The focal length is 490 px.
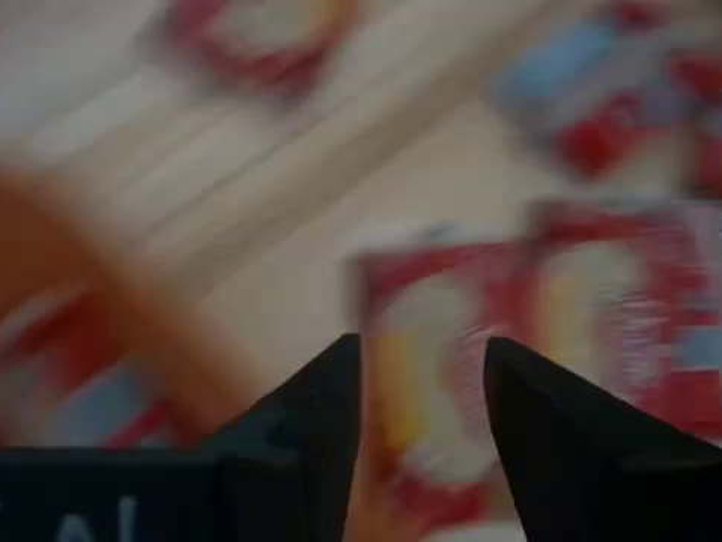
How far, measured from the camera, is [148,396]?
26.2 centimetres

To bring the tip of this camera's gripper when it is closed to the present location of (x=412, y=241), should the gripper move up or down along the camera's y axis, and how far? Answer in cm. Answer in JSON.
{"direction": "up", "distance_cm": 3.9}

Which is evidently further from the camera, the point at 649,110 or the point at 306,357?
the point at 649,110

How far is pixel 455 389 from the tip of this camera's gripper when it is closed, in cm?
19.4

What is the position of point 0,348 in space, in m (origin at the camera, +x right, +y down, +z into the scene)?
(-0.186, 0.040, 0.258)

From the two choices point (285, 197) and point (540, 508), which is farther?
point (285, 197)

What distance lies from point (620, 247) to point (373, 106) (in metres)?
0.197

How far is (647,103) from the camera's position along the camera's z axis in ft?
1.194

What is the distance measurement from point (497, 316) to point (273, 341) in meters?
0.139

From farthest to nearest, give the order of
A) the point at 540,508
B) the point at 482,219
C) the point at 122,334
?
the point at 482,219
the point at 122,334
the point at 540,508

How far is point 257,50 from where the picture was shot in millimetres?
326

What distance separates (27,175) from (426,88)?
0.254 meters

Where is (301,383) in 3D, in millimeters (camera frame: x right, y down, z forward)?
(-9, 18, 79)

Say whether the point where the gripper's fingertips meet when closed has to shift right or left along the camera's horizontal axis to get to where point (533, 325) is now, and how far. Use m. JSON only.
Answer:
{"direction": "right", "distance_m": 0.095}

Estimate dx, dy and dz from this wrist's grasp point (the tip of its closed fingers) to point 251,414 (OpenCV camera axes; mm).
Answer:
(-31, 0, -40)

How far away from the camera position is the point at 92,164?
29.4cm

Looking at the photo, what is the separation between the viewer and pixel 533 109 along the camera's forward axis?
1.146 feet

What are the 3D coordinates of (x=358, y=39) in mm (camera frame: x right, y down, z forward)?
(-1, -163, 344)

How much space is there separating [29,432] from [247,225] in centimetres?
15.4

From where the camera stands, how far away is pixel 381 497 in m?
0.268

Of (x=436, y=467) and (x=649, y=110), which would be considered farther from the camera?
(x=649, y=110)

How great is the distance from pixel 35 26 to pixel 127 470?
37.1 cm

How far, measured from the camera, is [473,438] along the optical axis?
285 mm

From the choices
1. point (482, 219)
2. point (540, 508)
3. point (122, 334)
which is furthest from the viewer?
point (482, 219)

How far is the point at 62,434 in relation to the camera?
25.1 centimetres

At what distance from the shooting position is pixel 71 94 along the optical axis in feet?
0.994
